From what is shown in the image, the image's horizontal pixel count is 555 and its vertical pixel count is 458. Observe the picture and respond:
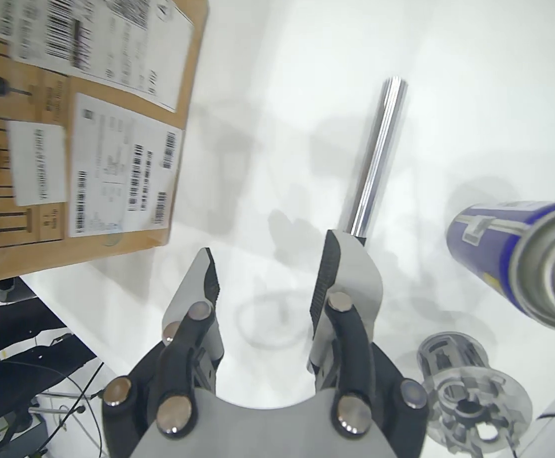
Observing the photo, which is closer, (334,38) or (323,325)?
(323,325)

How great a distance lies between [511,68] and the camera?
137 mm

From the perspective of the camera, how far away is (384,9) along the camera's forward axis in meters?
0.161

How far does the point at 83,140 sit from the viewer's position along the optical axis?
0.159 m

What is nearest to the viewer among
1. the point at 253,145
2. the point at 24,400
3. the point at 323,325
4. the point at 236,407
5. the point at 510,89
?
the point at 236,407

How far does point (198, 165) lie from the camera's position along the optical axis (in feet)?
0.779

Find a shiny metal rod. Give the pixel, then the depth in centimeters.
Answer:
(378, 155), 16.7 centimeters

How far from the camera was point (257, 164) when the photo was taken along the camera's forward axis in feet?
0.695

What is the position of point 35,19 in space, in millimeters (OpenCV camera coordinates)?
(-126, -109, 110)

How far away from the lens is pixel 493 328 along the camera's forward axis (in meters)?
0.155

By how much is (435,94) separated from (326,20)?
97 mm

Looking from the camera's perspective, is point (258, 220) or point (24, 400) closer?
point (258, 220)

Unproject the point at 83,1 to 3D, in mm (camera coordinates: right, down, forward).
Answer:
(-111, -130, 125)

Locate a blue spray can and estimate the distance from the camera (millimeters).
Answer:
(511, 255), 81 millimeters

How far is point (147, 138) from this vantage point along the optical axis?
0.659 feet

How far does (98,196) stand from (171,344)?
16.5cm

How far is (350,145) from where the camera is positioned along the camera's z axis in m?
0.180

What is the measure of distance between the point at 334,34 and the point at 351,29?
0.013 metres

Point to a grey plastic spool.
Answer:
(468, 405)

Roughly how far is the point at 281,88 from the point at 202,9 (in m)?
0.098
